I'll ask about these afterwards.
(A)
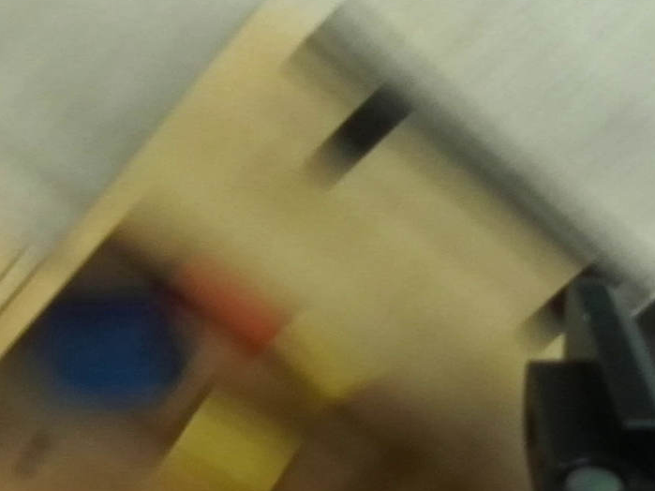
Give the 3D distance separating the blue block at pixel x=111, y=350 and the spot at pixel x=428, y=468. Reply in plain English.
The 3D distance between the blue block at pixel x=111, y=350 and the spot at pixel x=428, y=468 comes to 0.127 m.
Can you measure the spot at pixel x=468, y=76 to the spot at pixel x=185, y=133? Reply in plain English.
The estimated distance from the spot at pixel x=185, y=133 to the spot at pixel x=468, y=76 is 0.104 m.
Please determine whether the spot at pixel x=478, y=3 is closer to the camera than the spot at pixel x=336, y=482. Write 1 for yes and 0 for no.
1
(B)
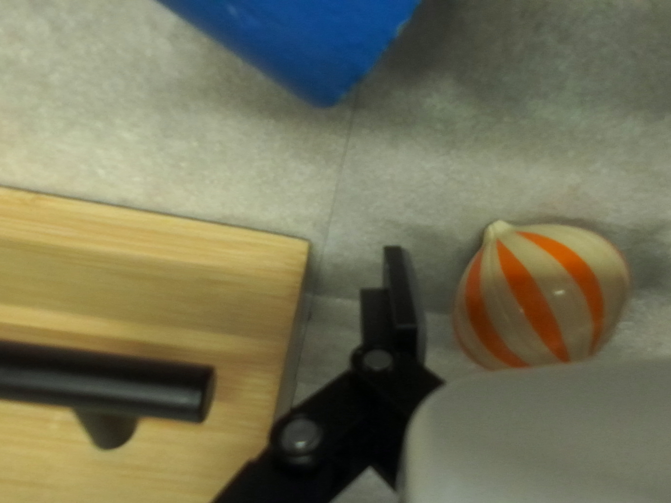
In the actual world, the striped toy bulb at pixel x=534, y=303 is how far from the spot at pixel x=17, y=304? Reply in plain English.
The actual distance between the striped toy bulb at pixel x=534, y=303 and the spot at pixel x=17, y=304 is close to 0.147 m.
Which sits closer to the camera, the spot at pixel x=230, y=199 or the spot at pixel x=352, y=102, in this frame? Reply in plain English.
Measured from the camera, the closer of the spot at pixel x=230, y=199 and the spot at pixel x=352, y=102 is the spot at pixel x=352, y=102.
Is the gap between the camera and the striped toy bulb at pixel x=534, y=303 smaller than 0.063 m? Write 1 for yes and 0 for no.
0
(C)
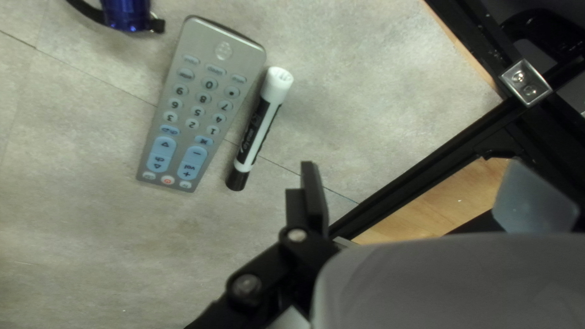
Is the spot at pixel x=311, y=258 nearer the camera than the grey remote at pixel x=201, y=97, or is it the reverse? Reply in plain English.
Between the spot at pixel x=311, y=258 and the grey remote at pixel x=201, y=97, the one closer to the camera is the spot at pixel x=311, y=258.
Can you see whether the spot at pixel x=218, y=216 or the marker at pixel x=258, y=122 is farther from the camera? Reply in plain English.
Of the spot at pixel x=218, y=216 and the marker at pixel x=258, y=122, the more distant from the viewpoint is the spot at pixel x=218, y=216.
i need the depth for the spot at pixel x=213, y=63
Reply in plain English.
Looking through the camera, the spot at pixel x=213, y=63 is about 0.191 m away.
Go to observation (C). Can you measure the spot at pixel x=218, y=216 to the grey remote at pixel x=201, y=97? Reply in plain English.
The estimated distance from the grey remote at pixel x=201, y=97 to the spot at pixel x=218, y=216 is 0.170 m.
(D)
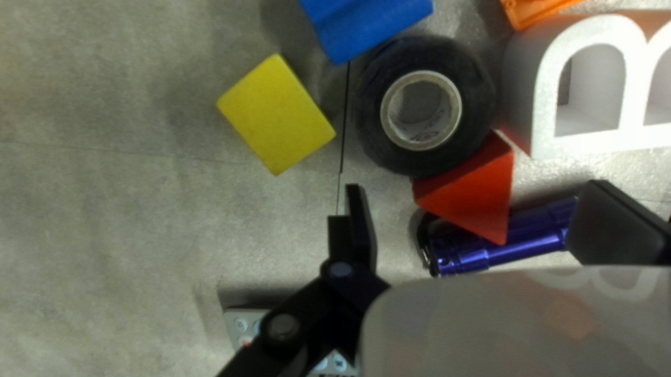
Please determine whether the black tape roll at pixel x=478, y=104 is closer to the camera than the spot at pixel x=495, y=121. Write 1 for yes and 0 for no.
1
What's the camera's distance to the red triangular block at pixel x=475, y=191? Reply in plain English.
The red triangular block at pixel x=475, y=191 has a depth from the camera of 0.149 m.
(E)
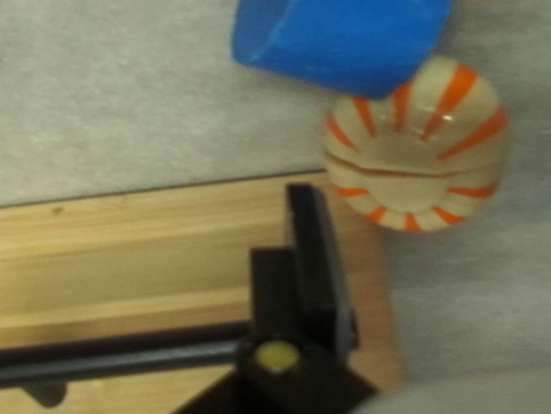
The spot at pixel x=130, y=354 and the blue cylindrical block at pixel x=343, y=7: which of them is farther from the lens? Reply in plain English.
Of the spot at pixel x=130, y=354 and the blue cylindrical block at pixel x=343, y=7, the one farther from the camera is the spot at pixel x=130, y=354.
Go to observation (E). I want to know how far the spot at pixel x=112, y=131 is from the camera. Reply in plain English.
The z-distance from the camera to the spot at pixel x=112, y=131 is 0.261 m.
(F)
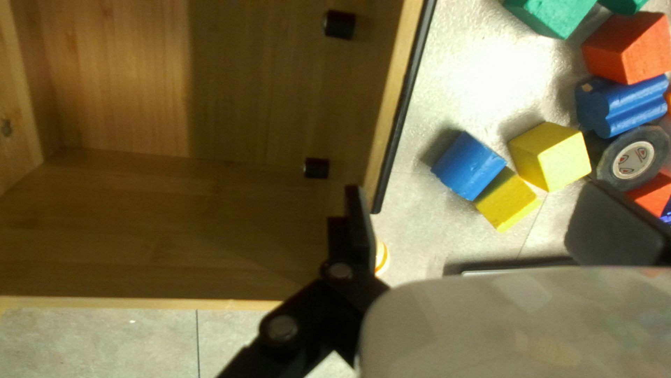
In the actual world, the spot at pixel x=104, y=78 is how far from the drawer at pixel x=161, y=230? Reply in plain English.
Measured point to point, the spot at pixel x=104, y=78 and the drawer at pixel x=161, y=230 are 0.115 m apart.
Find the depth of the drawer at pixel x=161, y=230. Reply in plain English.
From the viewpoint of this photo, the drawer at pixel x=161, y=230 is 0.192 m away.
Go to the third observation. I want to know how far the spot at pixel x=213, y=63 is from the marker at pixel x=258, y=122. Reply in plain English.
The actual distance between the spot at pixel x=213, y=63 and the marker at pixel x=258, y=122 is close to 0.060 m.
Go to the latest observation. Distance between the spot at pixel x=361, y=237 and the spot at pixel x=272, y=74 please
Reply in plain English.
The segment joining the spot at pixel x=361, y=237 and the spot at pixel x=272, y=74 has a length of 0.168 m.
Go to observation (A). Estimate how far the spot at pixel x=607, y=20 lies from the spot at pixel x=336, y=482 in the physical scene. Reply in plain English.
In the real scene, the spot at pixel x=336, y=482 and the spot at pixel x=607, y=20 are separated by 0.214 m, point to point.
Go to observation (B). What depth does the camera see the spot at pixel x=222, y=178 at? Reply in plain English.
From the look of it, the spot at pixel x=222, y=178 is 0.163 m from the camera.
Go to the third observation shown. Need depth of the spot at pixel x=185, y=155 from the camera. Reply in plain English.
From where the picture was taken, the spot at pixel x=185, y=155 is about 0.249 m away.
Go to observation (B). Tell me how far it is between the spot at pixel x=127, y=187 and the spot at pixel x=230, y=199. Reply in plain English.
A string stretched from the spot at pixel x=127, y=187 to the spot at pixel x=230, y=199 would measure 0.035 m.
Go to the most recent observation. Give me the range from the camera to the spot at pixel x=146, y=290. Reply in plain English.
In camera coordinates, the spot at pixel x=146, y=290 has a depth of 0.157 m.
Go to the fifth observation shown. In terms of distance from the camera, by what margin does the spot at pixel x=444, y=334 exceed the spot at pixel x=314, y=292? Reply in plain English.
Compared with the spot at pixel x=314, y=292, the spot at pixel x=444, y=334 is farther from the lens by 0.350 m.
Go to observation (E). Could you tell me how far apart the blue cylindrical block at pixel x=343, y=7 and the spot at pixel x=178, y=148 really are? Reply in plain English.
Taking depth into account, the blue cylindrical block at pixel x=343, y=7 and the spot at pixel x=178, y=148 are 0.110 m apart.
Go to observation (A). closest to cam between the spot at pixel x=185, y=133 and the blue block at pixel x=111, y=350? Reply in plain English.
Comparing the spot at pixel x=185, y=133 and the blue block at pixel x=111, y=350, the smaller distance from the camera belongs to the spot at pixel x=185, y=133.
